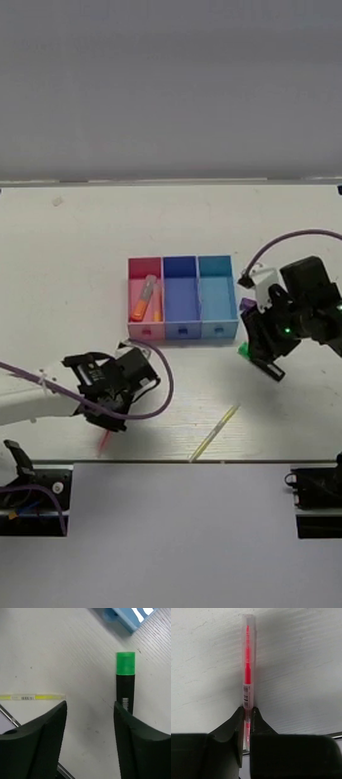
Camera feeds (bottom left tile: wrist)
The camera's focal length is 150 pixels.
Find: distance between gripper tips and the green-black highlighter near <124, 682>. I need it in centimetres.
9.1 cm
